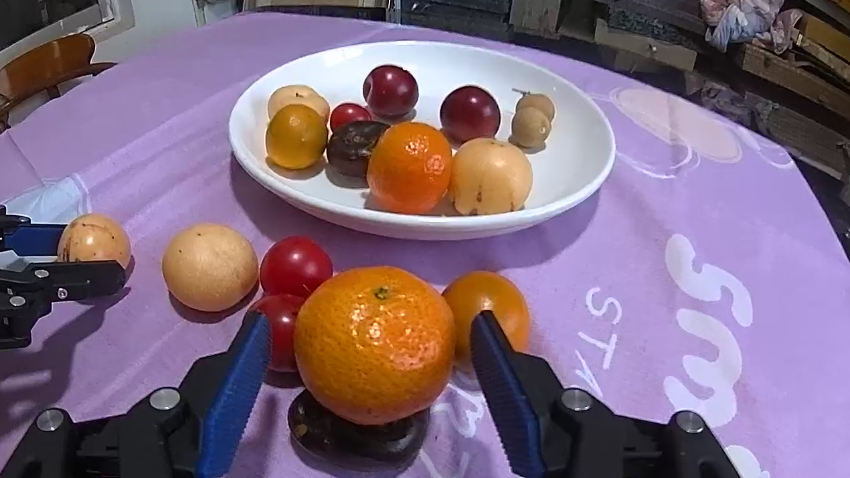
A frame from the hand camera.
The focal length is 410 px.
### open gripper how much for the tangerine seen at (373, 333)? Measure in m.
0.044

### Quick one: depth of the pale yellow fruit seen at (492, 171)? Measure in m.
0.189

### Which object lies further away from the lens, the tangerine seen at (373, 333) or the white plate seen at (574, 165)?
white plate

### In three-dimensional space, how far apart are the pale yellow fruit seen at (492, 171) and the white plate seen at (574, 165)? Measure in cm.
8.3

